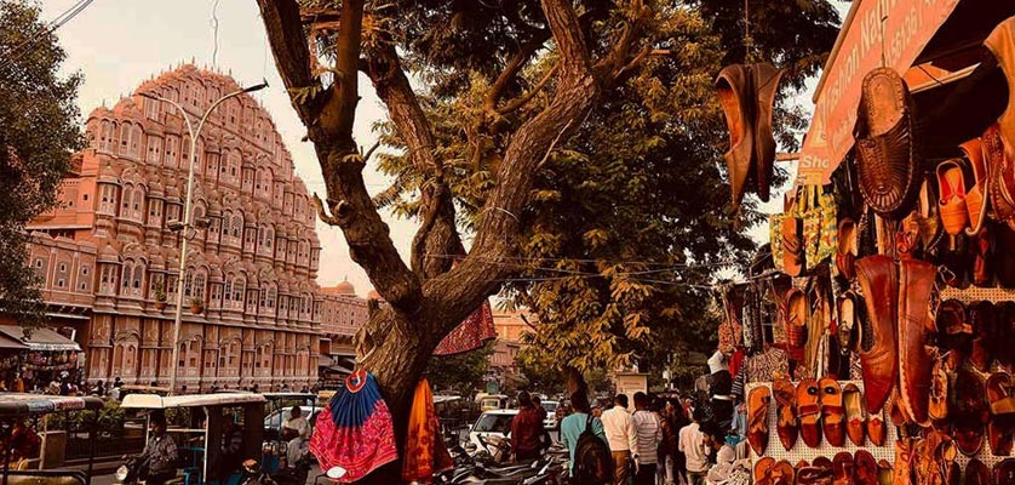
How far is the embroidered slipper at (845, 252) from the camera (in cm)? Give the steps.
Edges: (850, 218), (845, 278)
Actual span across the line of sight ≈ 29.5 cm
Span in pixels = √((850 − 845)² + (278 − 218)²) = 60 px
Focal length ≈ 830 px
Depth = focal length × actual span ÷ span in pixels = 830 × 29.5 ÷ 60 = 408.1 cm
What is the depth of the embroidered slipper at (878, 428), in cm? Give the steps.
Edges: (876, 413), (878, 446)
Actual span across the line of sight ≈ 17.0 cm
Span in pixels = √((878 − 876)² + (446 − 413)²) = 33 px
Depth = focal length × actual span ÷ span in pixels = 830 × 17.0 ÷ 33 = 427.6 cm
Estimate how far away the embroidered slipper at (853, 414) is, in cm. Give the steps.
Edges: (852, 383), (858, 446)
Actual span across the line of sight ≈ 33.7 cm
Span in pixels = √((858 − 852)² + (446 − 383)²) = 63 px
Depth = focal length × actual span ÷ span in pixels = 830 × 33.7 ÷ 63 = 444.0 cm
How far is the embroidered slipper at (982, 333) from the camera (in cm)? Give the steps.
Edges: (982, 301), (982, 371)
Actual span across the line of sight ≈ 25.9 cm
Span in pixels = 371 − 301 = 70 px
Depth = focal length × actual span ÷ span in pixels = 830 × 25.9 ÷ 70 = 307.1 cm
